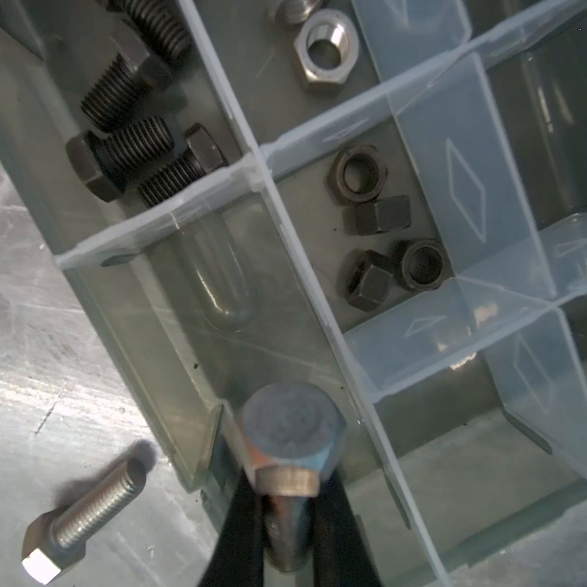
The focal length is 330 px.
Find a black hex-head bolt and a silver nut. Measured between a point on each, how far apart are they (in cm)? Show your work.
Black hex-head bolt: pixel (203, 157), depth ≈ 11.6 cm
Silver nut: pixel (330, 27), depth ≈ 12.5 cm
Gap across the image ≈ 6.8 cm
Depth gap = 12.5 − 11.6 = 0.9 cm
Total distance = √(gap across the image² + depth gap²) = √(6.8² + 0.9²) = 6.9 cm
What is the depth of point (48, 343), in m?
0.15
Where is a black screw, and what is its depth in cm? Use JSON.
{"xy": [164, 31], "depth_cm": 11.8}
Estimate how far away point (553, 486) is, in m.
0.12
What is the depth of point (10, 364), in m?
0.15
